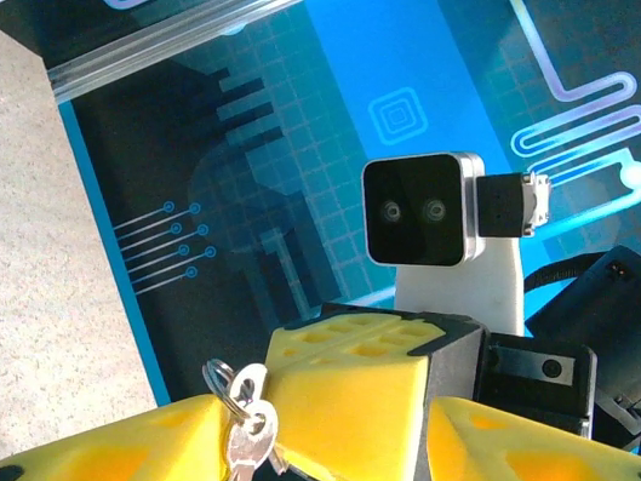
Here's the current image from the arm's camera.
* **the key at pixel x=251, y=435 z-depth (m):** 0.10
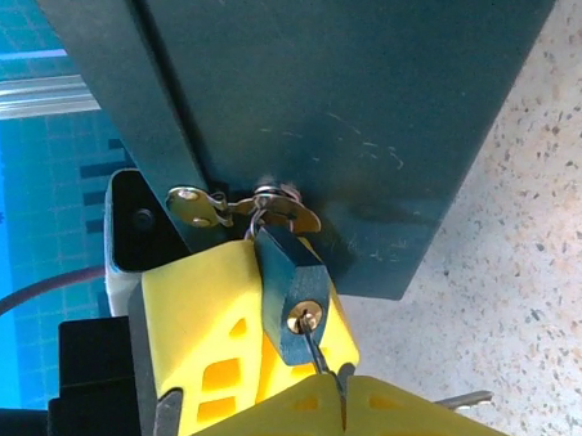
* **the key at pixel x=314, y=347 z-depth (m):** 0.11
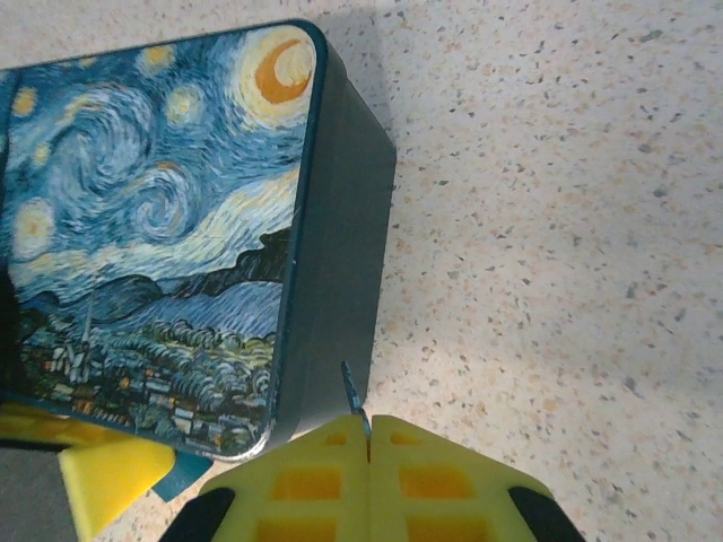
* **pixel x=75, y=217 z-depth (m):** 0.15
